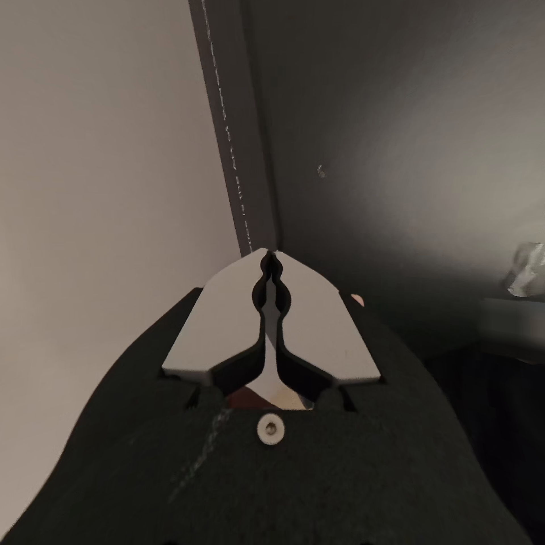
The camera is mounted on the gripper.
Operator: The point at (380, 8) or the point at (41, 13), farther from camera?
A) the point at (380, 8)
B) the point at (41, 13)
Robot: B) the point at (41, 13)
Operator: How far from the camera would you say the point at (331, 118) is?
A) 225 mm
B) 133 mm
Robot: B) 133 mm
Operator: Which is nearer to the camera, would you say: the point at (364, 336) or the point at (21, 96)?
A) the point at (21, 96)
B) the point at (364, 336)
Robot: B) the point at (364, 336)
Operator: Estimate depth: the point at (524, 408).
A) 196 mm
B) 407 mm
C) 95 mm
Robot: A) 196 mm
